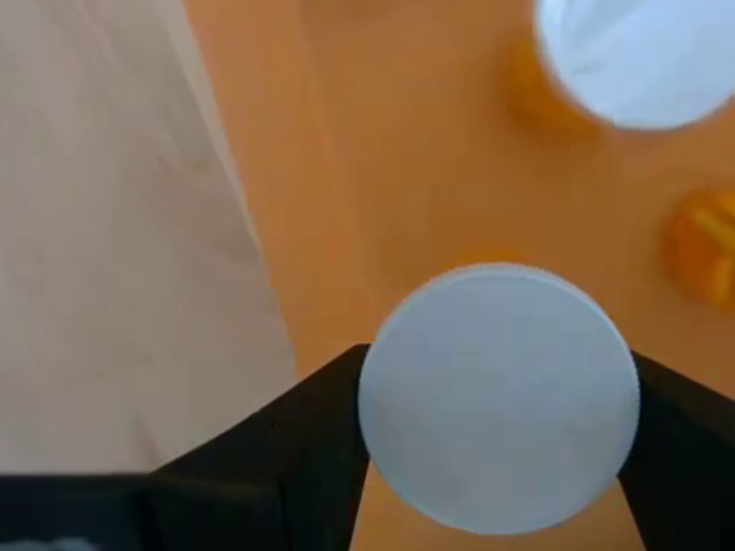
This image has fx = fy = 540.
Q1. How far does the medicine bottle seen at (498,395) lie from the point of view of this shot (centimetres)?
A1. 8.5 centimetres.

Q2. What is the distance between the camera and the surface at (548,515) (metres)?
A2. 0.086 metres.

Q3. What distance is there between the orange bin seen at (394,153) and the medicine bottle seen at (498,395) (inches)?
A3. 4.0 inches.

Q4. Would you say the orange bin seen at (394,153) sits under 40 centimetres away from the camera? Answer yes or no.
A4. Yes.

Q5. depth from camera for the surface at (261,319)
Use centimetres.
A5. 18.4 centimetres.

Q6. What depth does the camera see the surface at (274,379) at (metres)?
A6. 0.188 metres.

